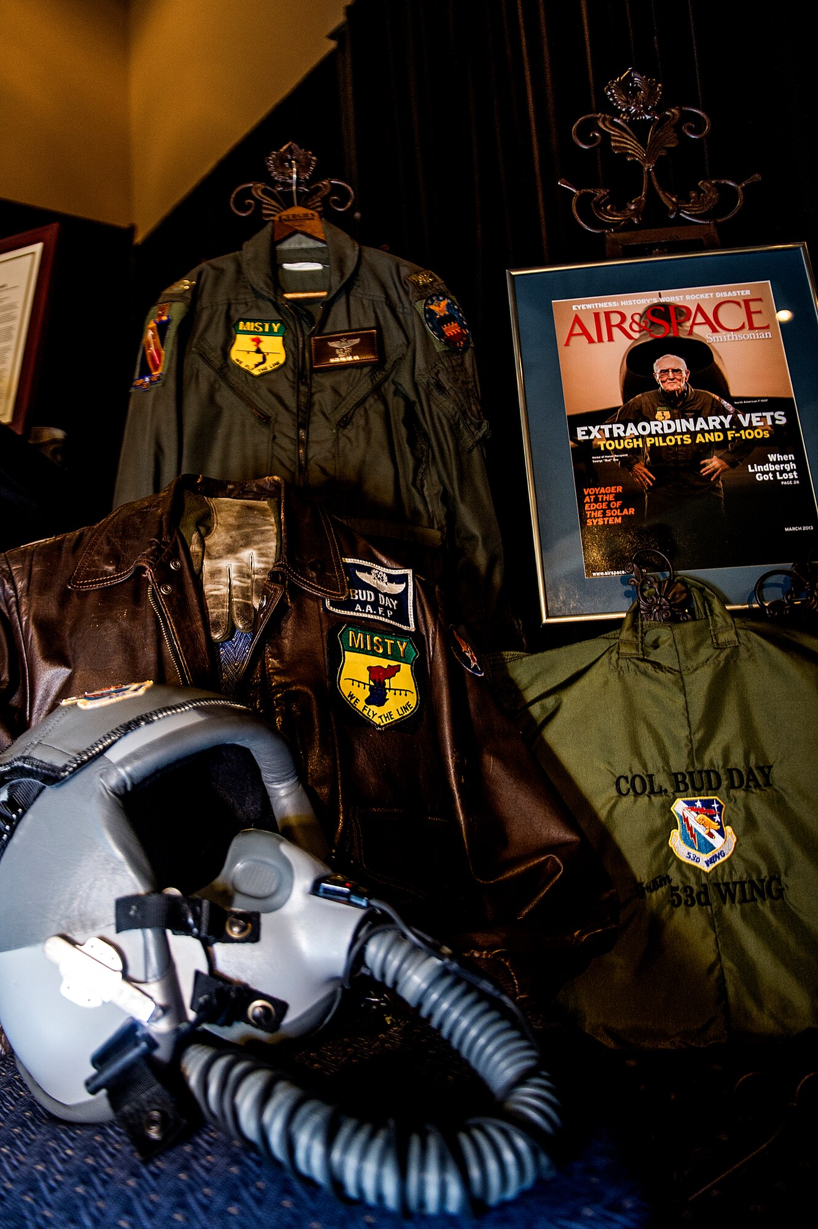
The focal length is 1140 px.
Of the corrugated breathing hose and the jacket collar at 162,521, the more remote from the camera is the jacket collar.
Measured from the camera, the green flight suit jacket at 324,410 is 158.5 cm away.
